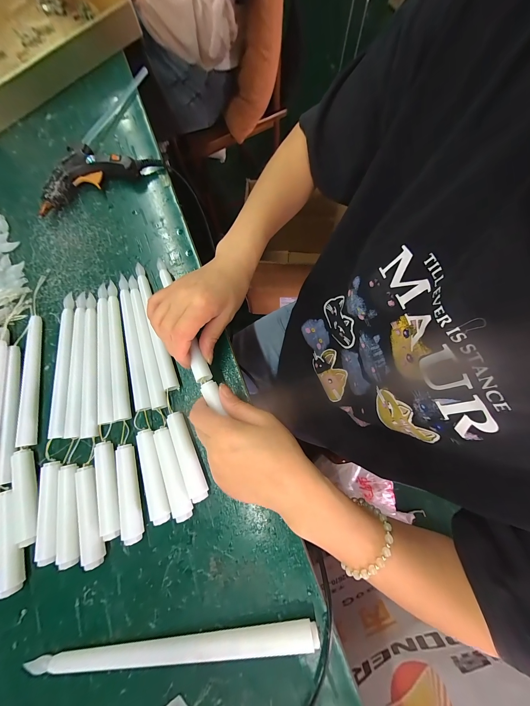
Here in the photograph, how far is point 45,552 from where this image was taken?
8.93 inches

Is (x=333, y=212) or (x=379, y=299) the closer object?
(x=379, y=299)

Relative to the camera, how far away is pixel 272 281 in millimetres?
873

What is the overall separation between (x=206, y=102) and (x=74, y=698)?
1.21 m

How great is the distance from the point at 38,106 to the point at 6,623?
2.140 ft

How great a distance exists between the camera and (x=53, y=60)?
36.1 cm

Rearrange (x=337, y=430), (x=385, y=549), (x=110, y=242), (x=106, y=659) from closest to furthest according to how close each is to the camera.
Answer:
(x=385, y=549) → (x=106, y=659) → (x=110, y=242) → (x=337, y=430)

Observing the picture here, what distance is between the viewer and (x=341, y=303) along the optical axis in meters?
0.34

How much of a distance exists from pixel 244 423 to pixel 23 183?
1.551 feet

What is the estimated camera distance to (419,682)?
34.7cm

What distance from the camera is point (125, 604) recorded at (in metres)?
0.23

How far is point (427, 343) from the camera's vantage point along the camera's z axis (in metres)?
0.20

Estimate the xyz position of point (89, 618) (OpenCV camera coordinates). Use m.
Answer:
(-0.161, 0.244, 0.227)

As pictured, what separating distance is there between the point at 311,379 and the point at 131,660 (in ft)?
1.26

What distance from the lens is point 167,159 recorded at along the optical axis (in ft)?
4.28

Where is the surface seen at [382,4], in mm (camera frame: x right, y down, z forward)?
(584, -1729, 1227)

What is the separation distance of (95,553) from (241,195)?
1.94m

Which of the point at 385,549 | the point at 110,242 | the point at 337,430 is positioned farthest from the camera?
the point at 337,430

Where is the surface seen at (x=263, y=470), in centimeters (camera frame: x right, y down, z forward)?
(-0.1, 9.1, 19.1)

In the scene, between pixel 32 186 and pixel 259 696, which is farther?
pixel 32 186

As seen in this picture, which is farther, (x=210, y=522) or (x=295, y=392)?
(x=295, y=392)

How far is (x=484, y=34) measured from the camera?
0.467 feet

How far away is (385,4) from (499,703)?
7.775ft
